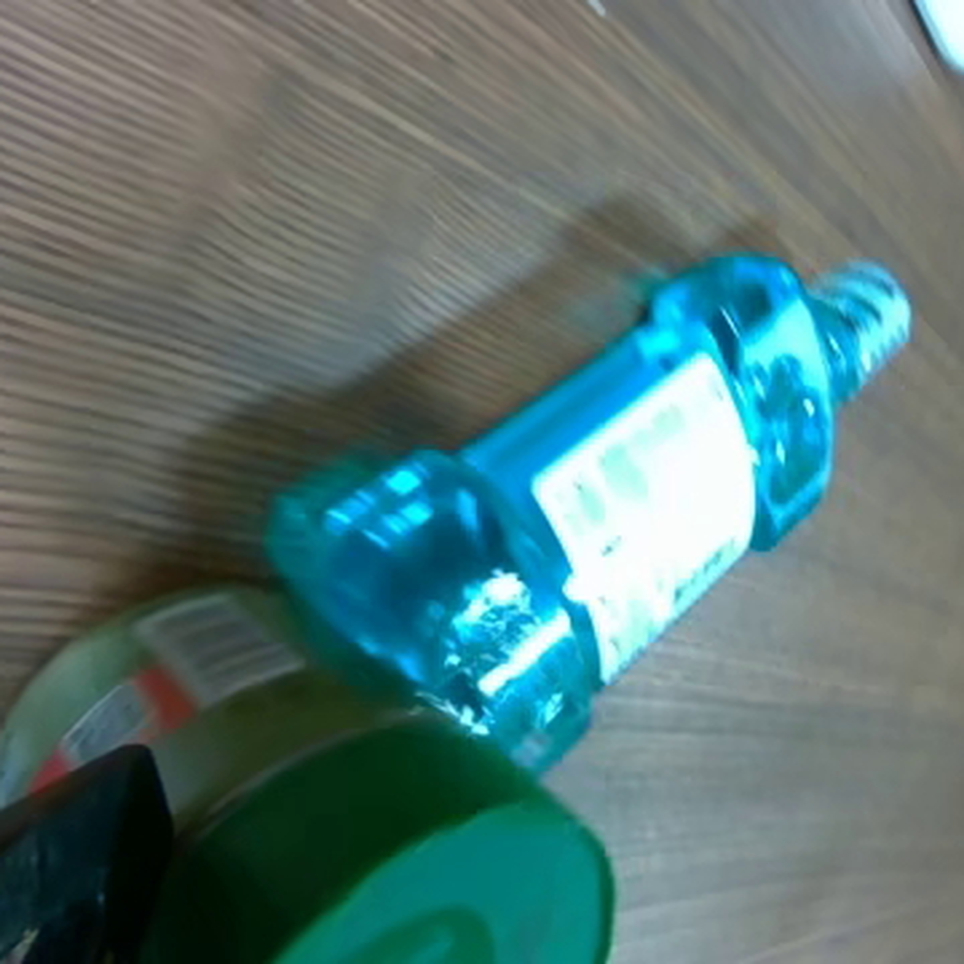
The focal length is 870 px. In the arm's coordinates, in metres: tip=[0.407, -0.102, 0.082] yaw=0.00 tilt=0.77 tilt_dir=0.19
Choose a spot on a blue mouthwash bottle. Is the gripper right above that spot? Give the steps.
Blue mouthwash bottle: pixel (494, 563)
Where the gripper would land: (241, 539)
Error right in the image ≈ 0.035 m
Error up in the image ≈ -0.004 m
Image right, in the arm's axes = (cos(yaw), sin(yaw)) = (cos(0.00), sin(0.00)) = (1.000, 0.000)
Image up, in the arm's axes = (-sin(yaw), cos(yaw)) = (0.000, 1.000)
Move = error right * image right + error up * image up = 0.035 * (1.000, 0.000) + (-0.004) * (0.000, 1.000) = (0.035, -0.004) m
New position = tip + move = (0.407, -0.102) + (0.035, -0.004) = (0.442, -0.106) m
Distance to move = sqrt(0.035^2 + (-0.004)^2) = 0.035 m
Lined up (within 0.02 m)? 0.035 >= 0.02, so no
